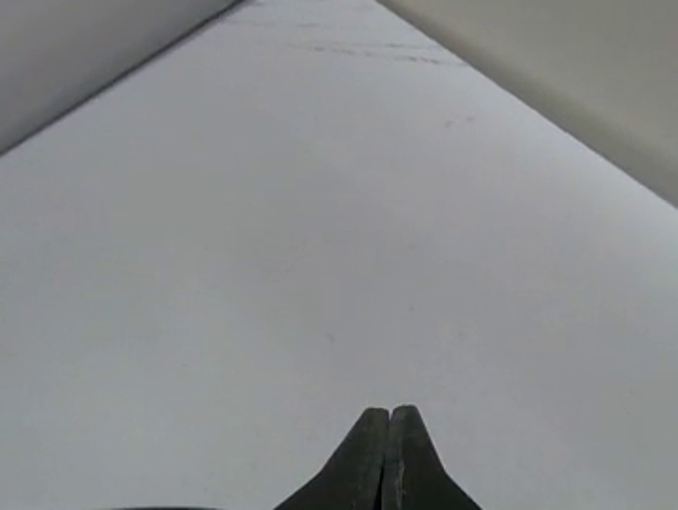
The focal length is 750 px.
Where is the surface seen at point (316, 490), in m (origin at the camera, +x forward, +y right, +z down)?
(0.097, -0.003, 0.031)

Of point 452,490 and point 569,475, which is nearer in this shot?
point 452,490

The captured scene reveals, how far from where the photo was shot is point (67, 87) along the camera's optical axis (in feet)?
2.878

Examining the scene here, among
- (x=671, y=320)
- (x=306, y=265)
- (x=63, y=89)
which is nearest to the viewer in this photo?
(x=671, y=320)

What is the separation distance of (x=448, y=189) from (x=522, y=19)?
151 millimetres

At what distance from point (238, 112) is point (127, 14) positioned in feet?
0.755

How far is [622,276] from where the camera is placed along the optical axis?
545mm

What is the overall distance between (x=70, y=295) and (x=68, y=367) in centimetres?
7.1

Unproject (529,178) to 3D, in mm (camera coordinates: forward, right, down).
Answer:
(619, 159, -64)

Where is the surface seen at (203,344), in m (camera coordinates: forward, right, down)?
(0.590, -0.105, 0.070)

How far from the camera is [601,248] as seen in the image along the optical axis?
0.564 meters

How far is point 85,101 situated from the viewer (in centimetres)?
83.3

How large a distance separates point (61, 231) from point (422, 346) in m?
0.352

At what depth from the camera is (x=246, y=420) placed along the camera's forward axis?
542mm

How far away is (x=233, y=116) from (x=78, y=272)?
20.6 centimetres

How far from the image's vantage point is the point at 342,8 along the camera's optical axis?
0.801 metres

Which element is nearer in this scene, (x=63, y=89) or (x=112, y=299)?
(x=112, y=299)

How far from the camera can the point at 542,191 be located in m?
0.608

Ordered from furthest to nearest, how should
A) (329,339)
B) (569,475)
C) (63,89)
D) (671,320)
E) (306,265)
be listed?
1. (63,89)
2. (306,265)
3. (329,339)
4. (671,320)
5. (569,475)

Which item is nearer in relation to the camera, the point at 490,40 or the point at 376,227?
the point at 376,227

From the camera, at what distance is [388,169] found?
25.91 inches

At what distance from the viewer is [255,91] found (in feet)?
2.475
